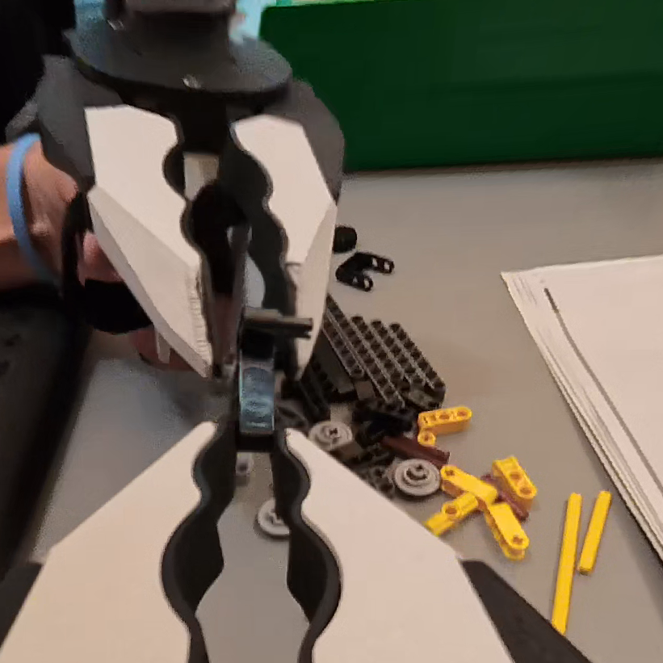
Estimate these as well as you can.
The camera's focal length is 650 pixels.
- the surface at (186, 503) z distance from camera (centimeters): 10.1
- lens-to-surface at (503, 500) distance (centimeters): 25.6
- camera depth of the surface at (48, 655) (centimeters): 6.9
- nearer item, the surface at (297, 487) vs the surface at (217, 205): surface at (297, 487)
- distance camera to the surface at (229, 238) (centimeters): 22.7
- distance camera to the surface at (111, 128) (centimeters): 20.2
